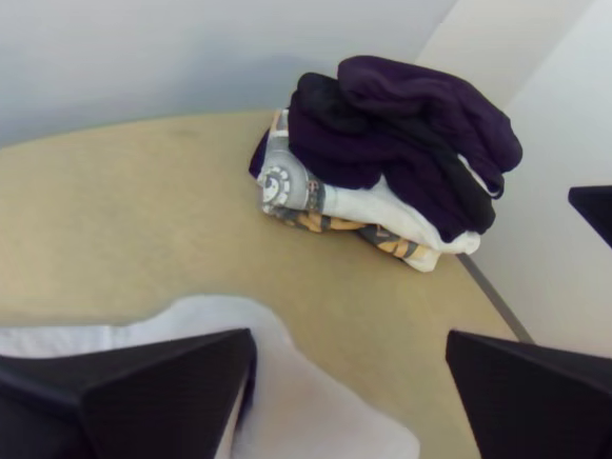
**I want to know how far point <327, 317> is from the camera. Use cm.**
38.1 cm.

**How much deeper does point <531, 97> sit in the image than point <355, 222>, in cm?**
88.9 cm.

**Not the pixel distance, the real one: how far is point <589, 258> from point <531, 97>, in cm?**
77.1 cm.

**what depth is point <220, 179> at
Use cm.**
44.9 cm.

